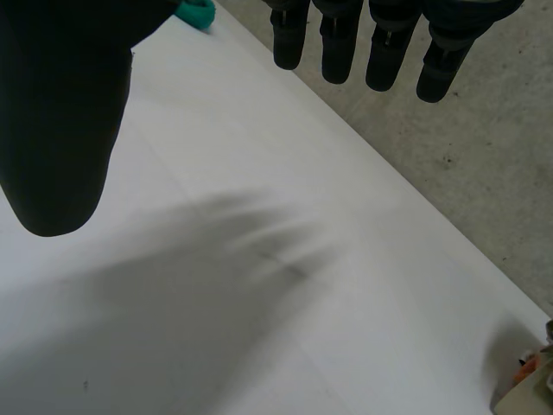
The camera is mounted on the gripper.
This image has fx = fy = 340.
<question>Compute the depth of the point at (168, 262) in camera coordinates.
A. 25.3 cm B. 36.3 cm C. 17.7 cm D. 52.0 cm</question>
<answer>C.</answer>
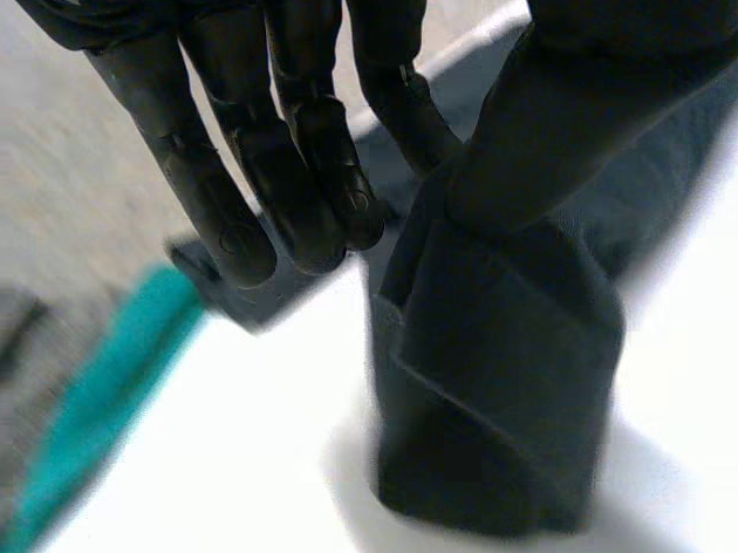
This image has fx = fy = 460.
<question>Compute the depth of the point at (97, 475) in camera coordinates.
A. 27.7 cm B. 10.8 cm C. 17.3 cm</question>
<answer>A.</answer>
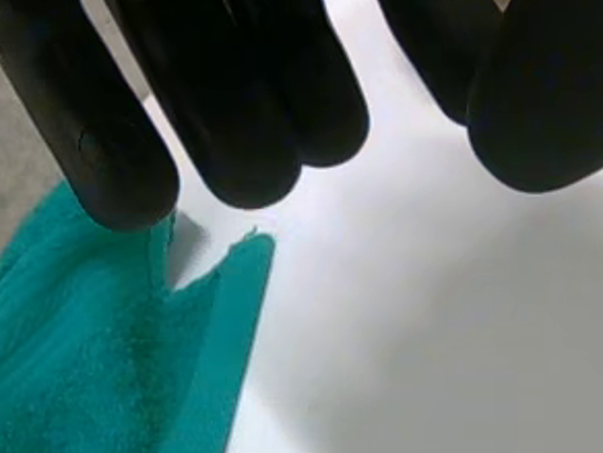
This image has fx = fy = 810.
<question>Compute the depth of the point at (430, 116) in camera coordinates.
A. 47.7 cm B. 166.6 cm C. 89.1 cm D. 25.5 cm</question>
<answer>D.</answer>
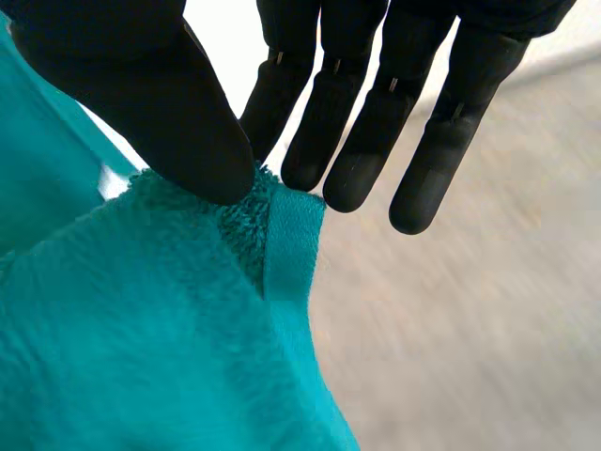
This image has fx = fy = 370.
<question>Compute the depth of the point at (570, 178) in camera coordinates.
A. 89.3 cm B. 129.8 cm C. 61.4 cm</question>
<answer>C.</answer>
